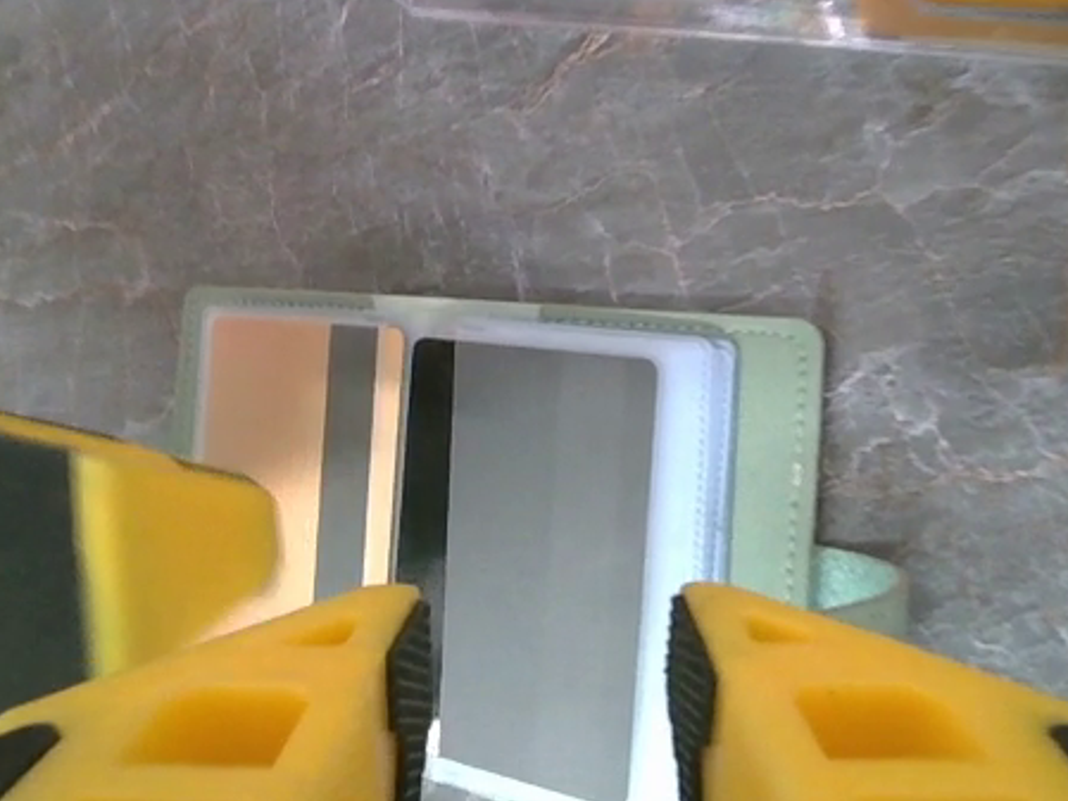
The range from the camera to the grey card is 0.188 metres.
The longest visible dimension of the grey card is 0.086 metres.
